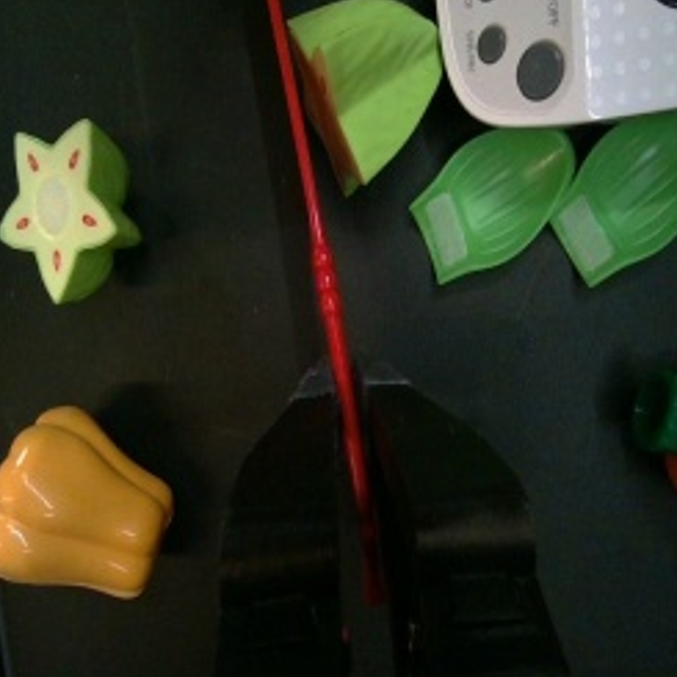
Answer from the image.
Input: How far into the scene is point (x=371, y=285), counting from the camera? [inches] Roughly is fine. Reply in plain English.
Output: The estimated depth of point (x=371, y=285) from the camera is 6 in.
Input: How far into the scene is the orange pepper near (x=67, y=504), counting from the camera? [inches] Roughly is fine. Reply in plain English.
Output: The estimated depth of the orange pepper near (x=67, y=504) from the camera is 5 in.
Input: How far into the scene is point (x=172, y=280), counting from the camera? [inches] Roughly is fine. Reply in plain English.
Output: The estimated depth of point (x=172, y=280) from the camera is 6 in.
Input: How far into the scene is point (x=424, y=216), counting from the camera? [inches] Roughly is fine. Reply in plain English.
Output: The estimated depth of point (x=424, y=216) from the camera is 6 in.
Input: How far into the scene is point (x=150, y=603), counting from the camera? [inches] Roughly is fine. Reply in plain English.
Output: The estimated depth of point (x=150, y=603) from the camera is 7 in.
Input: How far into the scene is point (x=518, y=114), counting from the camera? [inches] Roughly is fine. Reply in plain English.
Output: The estimated depth of point (x=518, y=114) from the camera is 5 in.
